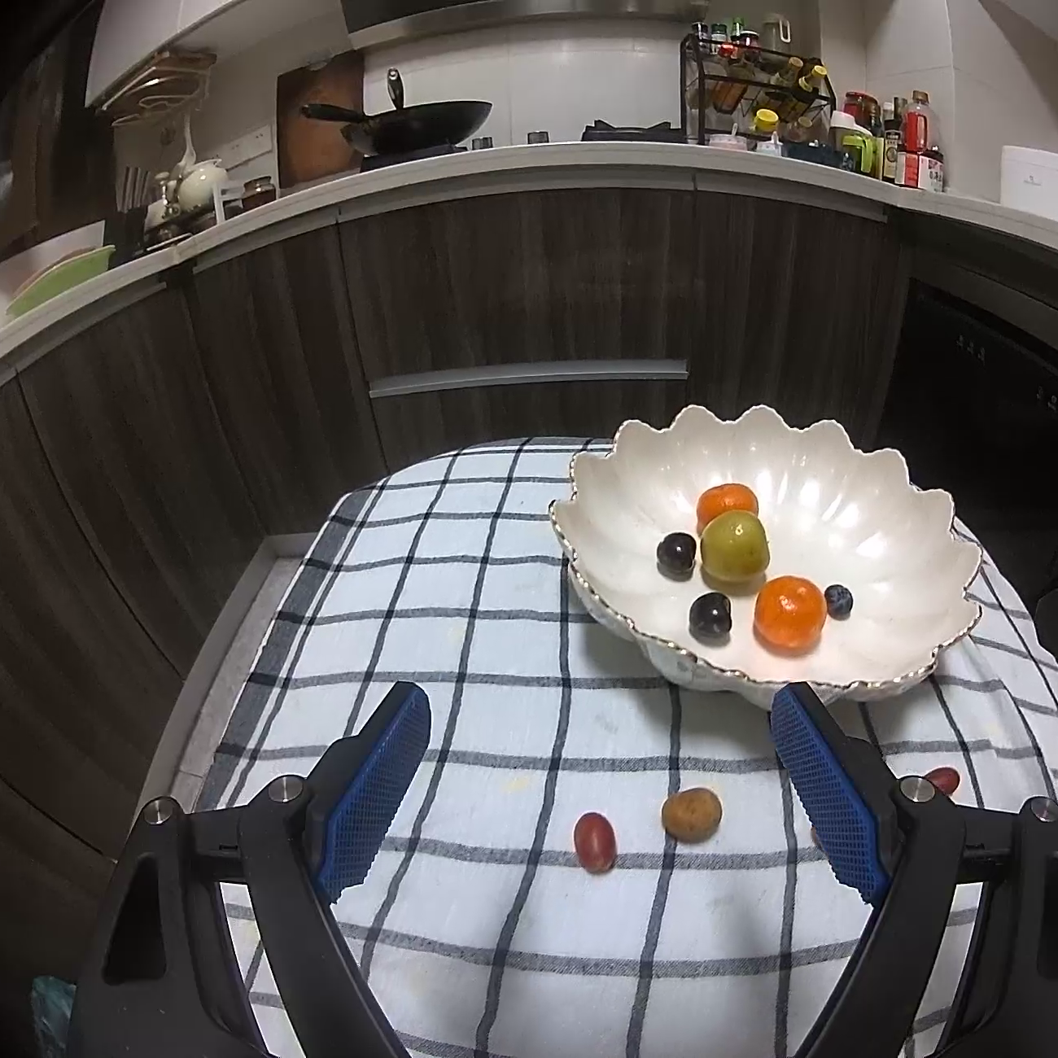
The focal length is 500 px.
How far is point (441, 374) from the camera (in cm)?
82.8
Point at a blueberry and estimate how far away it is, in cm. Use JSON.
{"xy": [676, 553], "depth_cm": 33.0}
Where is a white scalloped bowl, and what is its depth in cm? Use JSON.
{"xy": [843, 516], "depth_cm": 36.9}
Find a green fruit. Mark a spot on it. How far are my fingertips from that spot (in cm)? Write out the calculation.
Where the fingertips would meet: at (598, 683), depth ~ 13.1 cm
Green fruit: at (735, 548), depth ~ 30.6 cm
Ahead = object depth - fingertip depth = 30.6 - 13.1 = 17.5 cm
Right of the fingertips ~ 8.5 cm
Down from the fingertips ~ -3.8 cm
Straight-line distance = sqrt(ahead**2 + right**2 + down**2) = sqrt(17.5**2 + 8.5**2 + (-3.8)**2) = 19.8 cm
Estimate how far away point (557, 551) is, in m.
0.370
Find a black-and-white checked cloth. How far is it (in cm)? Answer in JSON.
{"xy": [486, 946], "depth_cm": 16.7}
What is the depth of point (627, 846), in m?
0.208
